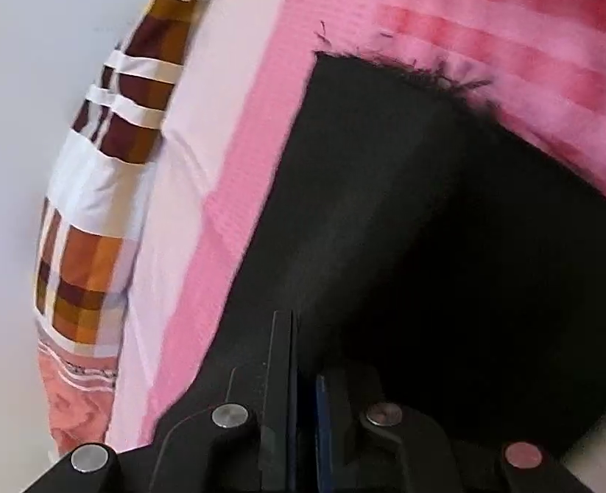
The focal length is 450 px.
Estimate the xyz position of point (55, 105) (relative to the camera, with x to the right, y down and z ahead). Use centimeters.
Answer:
(-36.9, -20.4, 57.7)

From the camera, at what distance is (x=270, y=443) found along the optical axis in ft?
0.24

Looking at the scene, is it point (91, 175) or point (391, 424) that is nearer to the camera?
point (391, 424)

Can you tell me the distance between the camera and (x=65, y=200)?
20.16 inches

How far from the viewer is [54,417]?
0.64 metres

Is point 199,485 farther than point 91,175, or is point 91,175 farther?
point 91,175

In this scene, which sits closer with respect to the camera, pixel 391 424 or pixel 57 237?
pixel 391 424

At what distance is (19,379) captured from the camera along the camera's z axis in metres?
0.76

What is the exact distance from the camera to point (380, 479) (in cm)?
6.4

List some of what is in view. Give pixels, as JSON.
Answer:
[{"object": "black pants", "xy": [435, 239]}]

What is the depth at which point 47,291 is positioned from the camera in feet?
1.78

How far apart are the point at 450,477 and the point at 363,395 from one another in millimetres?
29

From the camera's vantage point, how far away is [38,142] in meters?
0.59

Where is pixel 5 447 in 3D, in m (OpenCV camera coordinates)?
(-0.694, 0.492, 0.823)

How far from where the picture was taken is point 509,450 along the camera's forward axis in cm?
6.4

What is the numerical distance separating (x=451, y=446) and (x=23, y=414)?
40.34 inches

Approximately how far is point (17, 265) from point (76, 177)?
287mm

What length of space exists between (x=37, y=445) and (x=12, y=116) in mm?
745
